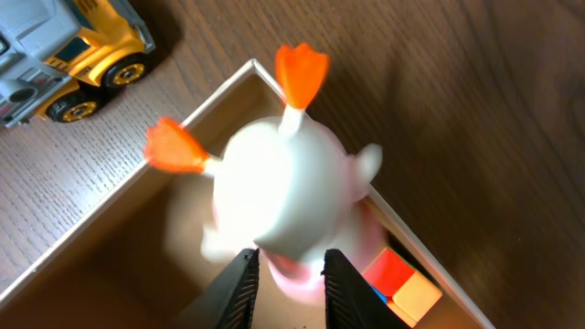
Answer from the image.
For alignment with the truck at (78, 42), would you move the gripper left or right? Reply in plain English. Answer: Easy: left.
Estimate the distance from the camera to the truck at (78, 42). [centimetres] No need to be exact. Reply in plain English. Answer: Around 16 centimetres.
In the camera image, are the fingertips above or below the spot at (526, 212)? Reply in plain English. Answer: In the camera image, the fingertips are below the spot at (526, 212).
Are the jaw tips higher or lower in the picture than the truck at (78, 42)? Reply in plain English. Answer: The jaw tips are lower in the picture.
